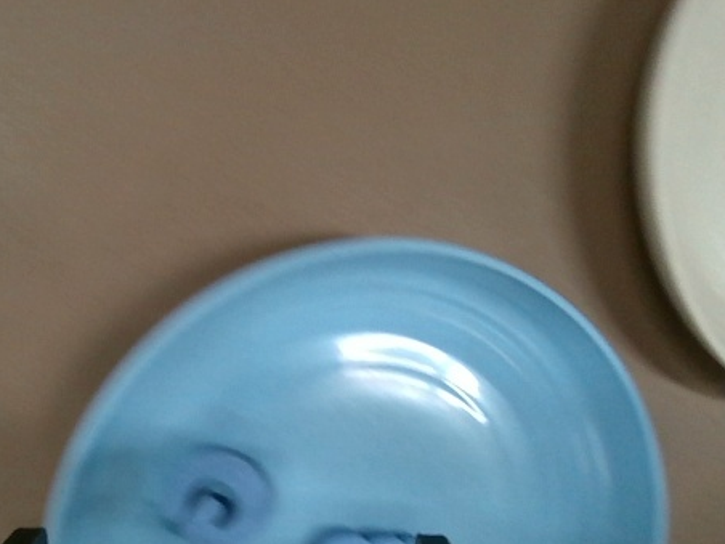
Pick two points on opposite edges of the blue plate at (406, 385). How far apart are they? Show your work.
True size ≈ 19.1 cm
Opposite edges: (50, 505), (652, 431)
Size in the image = √((652 - 50)² + (505 - 431)²) = 607 px
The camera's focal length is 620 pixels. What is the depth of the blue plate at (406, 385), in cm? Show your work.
Depth = focal length × true size / size in the image = 620 × 19.1 / 607 = 19.5 cm
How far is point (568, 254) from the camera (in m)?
0.22
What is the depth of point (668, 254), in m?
0.21
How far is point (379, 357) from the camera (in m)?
0.20
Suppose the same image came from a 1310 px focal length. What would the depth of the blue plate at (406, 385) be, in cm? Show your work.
Depth = focal length × true size / size in the image = 1310 × 19.1 / 607 = 41.2 cm
